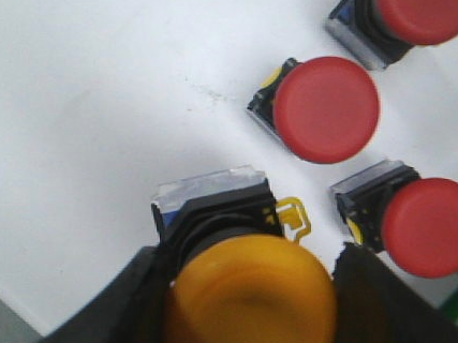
Suppose an object were set at the exact midpoint of the red button at (x=325, y=100) and the yellow button at (x=251, y=304). Would it show up left of the red button at (x=325, y=100) in the image?
yes
In top-left-origin pixel coordinates, would checking whether the y of the red button at (x=325, y=100) exceeds the y of the yellow button at (x=251, y=304) return true?
no
After a horizontal flip of the picture, would the red button at (x=325, y=100) sit further to the right or left than the yellow button at (x=251, y=304)?
left
